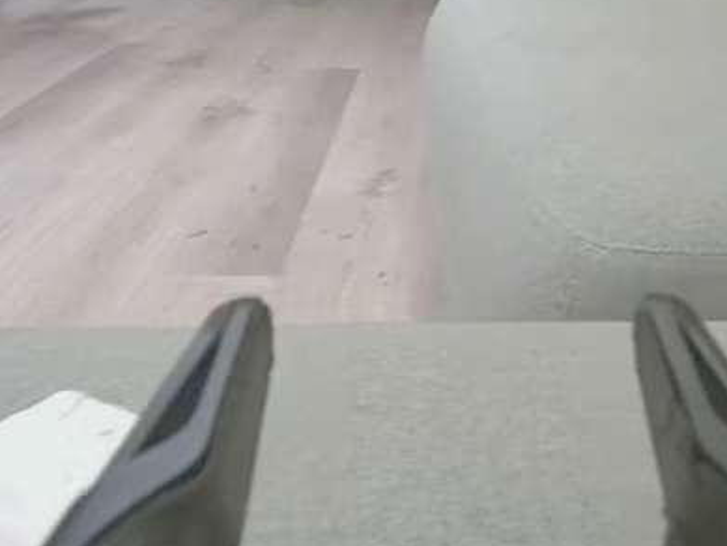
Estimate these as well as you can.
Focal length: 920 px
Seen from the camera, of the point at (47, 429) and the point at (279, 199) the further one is the point at (279, 199).
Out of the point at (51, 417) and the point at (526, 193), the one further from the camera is the point at (526, 193).
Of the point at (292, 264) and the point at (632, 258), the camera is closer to the point at (632, 258).
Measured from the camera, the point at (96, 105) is 2052 mm away.
